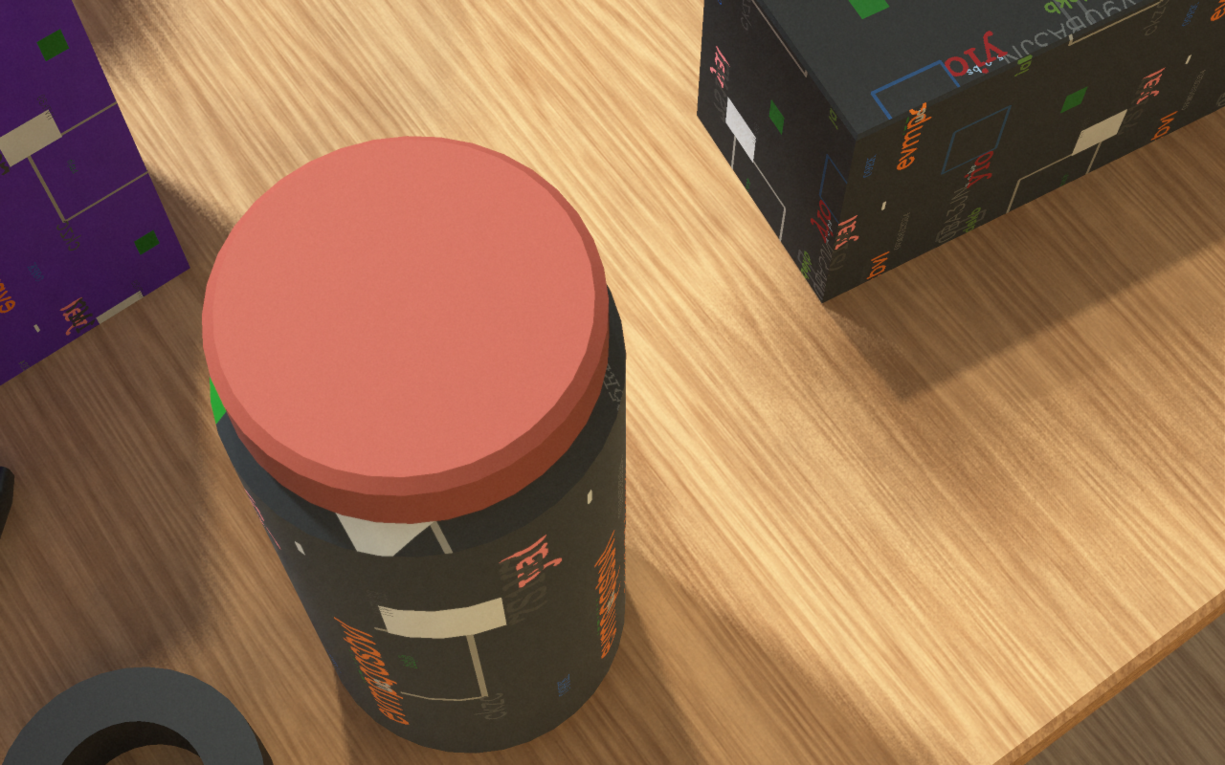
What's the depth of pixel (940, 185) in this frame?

The depth at pixel (940, 185) is 40.5 cm.

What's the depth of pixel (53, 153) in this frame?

The depth at pixel (53, 153) is 37.0 cm.

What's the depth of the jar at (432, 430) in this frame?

The depth at the jar at (432, 430) is 25.7 cm.

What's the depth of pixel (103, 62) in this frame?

The depth at pixel (103, 62) is 46.0 cm.

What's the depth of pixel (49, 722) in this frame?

The depth at pixel (49, 722) is 36.7 cm.

